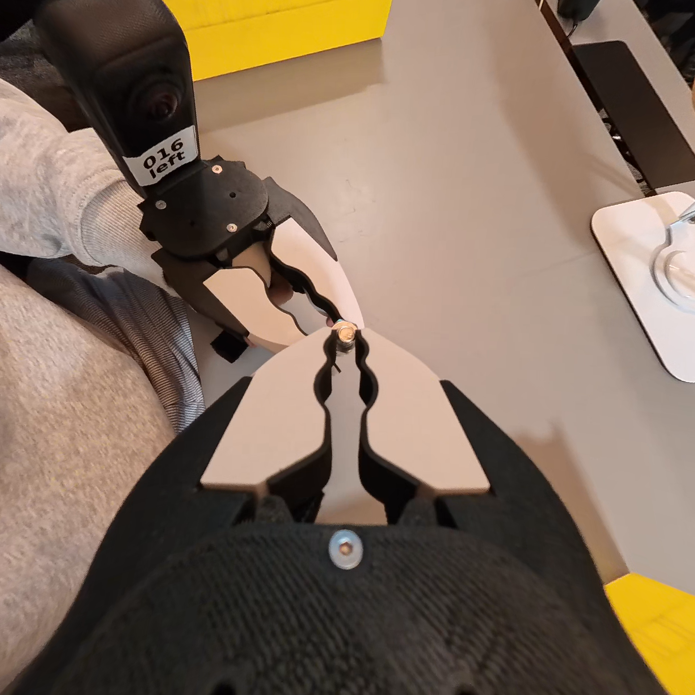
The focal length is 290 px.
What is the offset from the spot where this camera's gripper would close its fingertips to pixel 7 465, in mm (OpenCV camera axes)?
(-230, 87, 52)

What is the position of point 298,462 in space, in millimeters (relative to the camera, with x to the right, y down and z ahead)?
(-12, 27, 69)

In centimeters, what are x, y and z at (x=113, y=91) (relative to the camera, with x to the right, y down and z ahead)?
(-8.4, -9.2, 10.5)

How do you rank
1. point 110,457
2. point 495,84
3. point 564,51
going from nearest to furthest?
1. point 110,457
2. point 495,84
3. point 564,51

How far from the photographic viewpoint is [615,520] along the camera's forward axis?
0.283 metres

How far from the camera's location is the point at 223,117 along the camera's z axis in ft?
1.136

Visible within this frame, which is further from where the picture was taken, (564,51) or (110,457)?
(564,51)

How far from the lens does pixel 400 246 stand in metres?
0.331

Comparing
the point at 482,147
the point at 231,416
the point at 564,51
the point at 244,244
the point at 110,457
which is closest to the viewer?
the point at 231,416

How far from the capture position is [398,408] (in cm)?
8.6

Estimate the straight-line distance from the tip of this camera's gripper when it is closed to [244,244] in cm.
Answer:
9.7

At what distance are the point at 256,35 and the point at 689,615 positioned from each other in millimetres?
663

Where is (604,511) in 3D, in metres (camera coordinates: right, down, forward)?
(0.250, 0.160, 0.284)

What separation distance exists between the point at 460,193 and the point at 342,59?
0.793ft

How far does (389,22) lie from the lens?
1.344ft

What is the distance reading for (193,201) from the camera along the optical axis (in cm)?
17.4

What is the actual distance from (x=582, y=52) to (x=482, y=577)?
0.696 m

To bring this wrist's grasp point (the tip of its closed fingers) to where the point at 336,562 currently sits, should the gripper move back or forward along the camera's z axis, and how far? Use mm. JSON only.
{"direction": "back", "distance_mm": 96}

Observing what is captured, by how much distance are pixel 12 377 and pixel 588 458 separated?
1.689ft

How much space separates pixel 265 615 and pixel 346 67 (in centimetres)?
53.1

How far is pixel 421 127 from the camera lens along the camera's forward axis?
14.69 inches

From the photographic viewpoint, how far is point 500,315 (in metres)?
0.323

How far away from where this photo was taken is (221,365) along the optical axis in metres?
0.281

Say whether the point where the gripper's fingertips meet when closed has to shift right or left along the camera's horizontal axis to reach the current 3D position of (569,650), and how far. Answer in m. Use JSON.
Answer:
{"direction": "right", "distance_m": 0.031}

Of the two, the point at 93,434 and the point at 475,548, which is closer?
the point at 475,548

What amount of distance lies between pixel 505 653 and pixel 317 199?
367 mm

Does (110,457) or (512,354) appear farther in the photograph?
(512,354)
